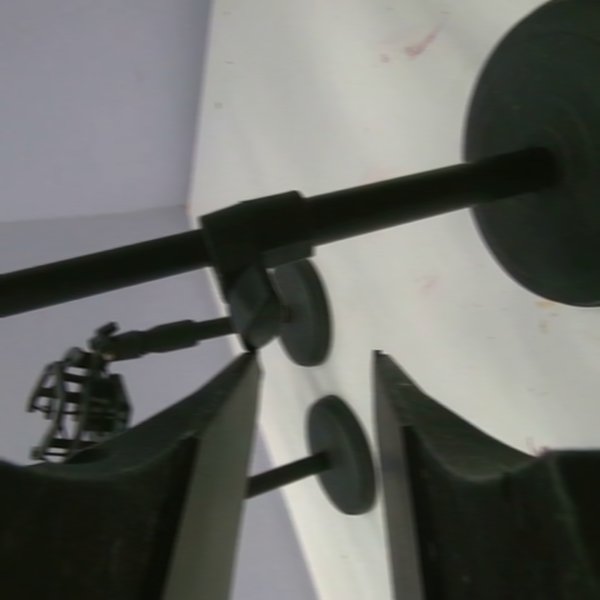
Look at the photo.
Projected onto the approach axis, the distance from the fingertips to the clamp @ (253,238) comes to 26 mm.
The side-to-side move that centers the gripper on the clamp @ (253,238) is 18 mm to the left.
